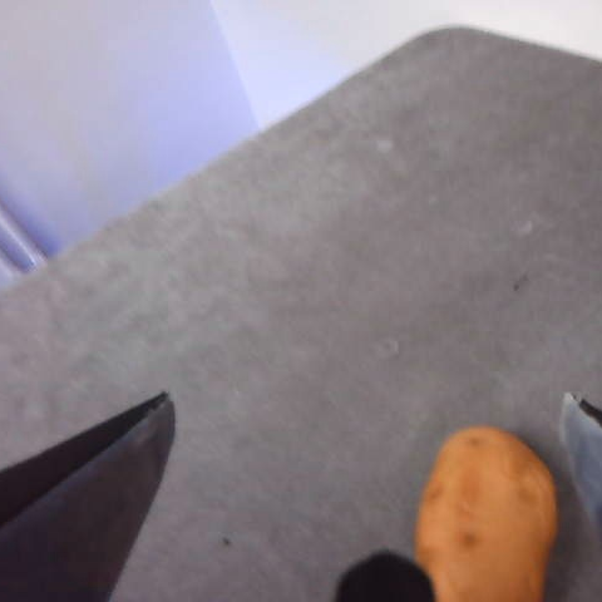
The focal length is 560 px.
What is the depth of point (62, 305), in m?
0.470
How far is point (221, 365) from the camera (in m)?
0.398
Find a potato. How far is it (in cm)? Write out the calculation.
Location: (488, 514)
Opposite edges: (418, 514), (557, 514)
Size in the image = 557 - 418 = 139 px
Physical size: about 6.3 cm
Depth = focal length * physical size / size in the image = 560 * 6.3 / 139 = 25.4 cm
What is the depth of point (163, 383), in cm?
39.7
